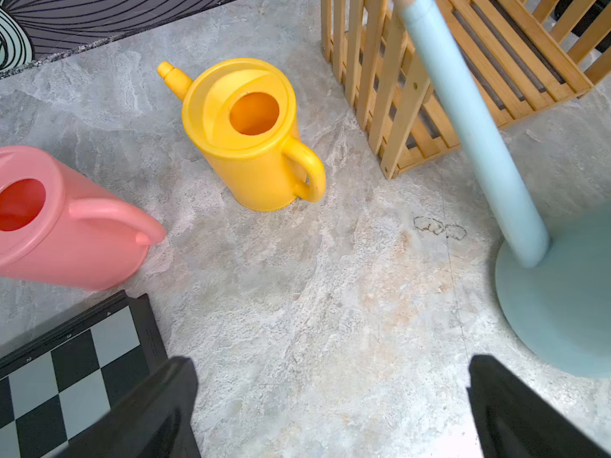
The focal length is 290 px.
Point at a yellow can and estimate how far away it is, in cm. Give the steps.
Location: (254, 138)
Edge pixels: (200, 150), (296, 106)
Size in the image = √((296 - 200)² + (150 - 106)²) = 106 px
Real size ≈ 8.3 cm
Distance from the camera = focal length × real size / size in the image = 290 × 8.3 / 106 = 22.7 cm
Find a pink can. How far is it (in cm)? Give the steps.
Location: (38, 222)
Edge pixels: (38, 282), (55, 159)
Size in the image = √((55 - 38)² + (282 - 159)²) = 124 px
Real size ≈ 9.4 cm
Distance from the camera = focal length × real size / size in the image = 290 × 9.4 / 124 = 22.0 cm
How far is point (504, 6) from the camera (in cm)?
41.0
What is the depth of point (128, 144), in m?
0.360
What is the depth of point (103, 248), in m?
0.255
